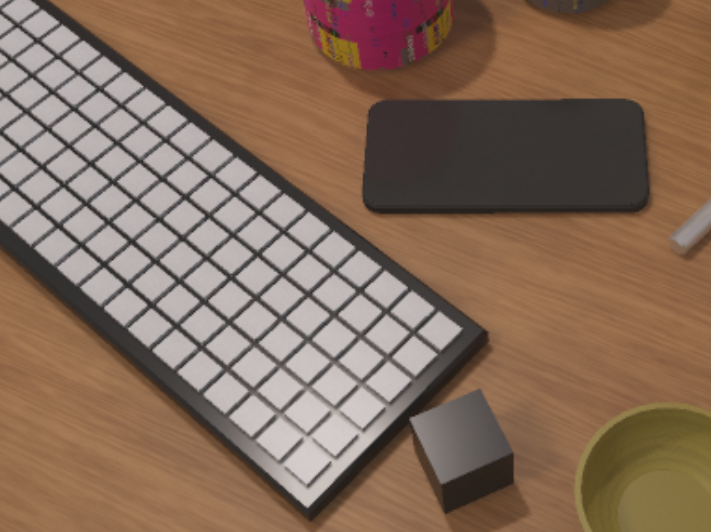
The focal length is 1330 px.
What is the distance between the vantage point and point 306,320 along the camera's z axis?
687mm

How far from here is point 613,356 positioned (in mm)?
676

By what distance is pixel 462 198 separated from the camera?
0.728 meters

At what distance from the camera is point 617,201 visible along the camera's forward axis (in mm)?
716

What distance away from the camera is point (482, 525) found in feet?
2.086

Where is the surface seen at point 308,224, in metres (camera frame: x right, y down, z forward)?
(-0.025, -0.023, 0.718)

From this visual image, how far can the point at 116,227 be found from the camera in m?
0.733

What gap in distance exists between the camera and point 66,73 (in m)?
0.792

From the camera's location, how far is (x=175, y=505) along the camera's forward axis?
0.659 meters

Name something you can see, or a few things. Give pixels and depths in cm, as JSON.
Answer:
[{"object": "block", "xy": [462, 451], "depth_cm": 61.7}]
